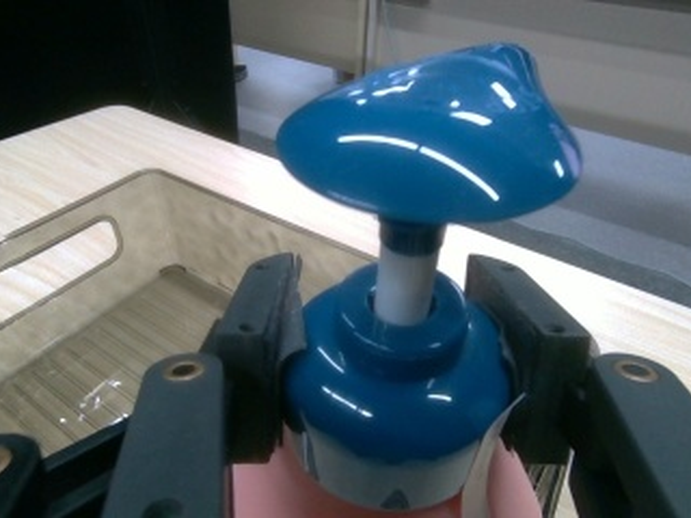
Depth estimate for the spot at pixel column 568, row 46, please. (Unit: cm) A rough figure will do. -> 129 cm
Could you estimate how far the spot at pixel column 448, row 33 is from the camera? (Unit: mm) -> 1421 mm
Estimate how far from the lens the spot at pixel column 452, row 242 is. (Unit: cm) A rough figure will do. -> 37 cm
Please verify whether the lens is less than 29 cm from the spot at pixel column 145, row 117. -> no
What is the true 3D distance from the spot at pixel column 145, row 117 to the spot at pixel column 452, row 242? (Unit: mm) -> 384 mm
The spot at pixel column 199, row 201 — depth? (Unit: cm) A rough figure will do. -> 28 cm
